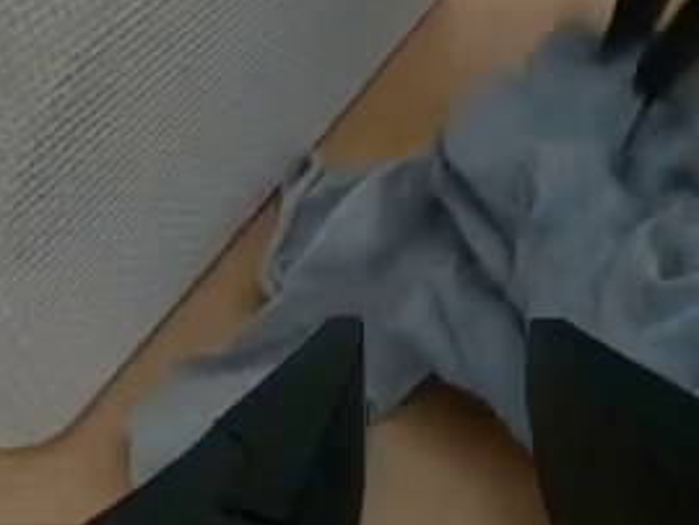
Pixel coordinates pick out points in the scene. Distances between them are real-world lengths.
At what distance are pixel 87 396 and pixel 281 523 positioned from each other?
23.8 centimetres

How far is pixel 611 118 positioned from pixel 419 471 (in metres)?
0.137

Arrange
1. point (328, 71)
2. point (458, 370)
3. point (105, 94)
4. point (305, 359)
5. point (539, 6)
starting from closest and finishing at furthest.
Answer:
1. point (305, 359)
2. point (105, 94)
3. point (458, 370)
4. point (328, 71)
5. point (539, 6)

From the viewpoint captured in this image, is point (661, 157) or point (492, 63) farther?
point (492, 63)

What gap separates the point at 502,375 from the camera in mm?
258

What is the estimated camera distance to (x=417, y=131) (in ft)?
1.222

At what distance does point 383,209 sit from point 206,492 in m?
0.223

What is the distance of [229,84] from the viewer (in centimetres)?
27.5

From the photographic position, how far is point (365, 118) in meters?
0.377

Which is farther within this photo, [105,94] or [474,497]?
[474,497]

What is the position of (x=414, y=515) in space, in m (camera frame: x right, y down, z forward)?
(0.020, 0.078, 0.265)

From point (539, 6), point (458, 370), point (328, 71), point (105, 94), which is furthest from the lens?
point (539, 6)

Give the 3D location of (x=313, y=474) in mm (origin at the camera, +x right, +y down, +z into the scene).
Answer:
(-3, 17, 68)

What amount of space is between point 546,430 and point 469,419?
0.632 ft

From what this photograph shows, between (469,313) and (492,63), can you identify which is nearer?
(469,313)

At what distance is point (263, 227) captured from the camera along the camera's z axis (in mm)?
336

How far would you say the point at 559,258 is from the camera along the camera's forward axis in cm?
25.4

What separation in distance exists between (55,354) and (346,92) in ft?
0.577

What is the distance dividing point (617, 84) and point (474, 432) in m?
0.132

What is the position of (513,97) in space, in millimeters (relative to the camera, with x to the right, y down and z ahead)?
(59, -60, 300)

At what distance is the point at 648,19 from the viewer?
0.961ft

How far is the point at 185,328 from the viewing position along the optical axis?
30.8cm

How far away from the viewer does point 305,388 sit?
0.277 feet
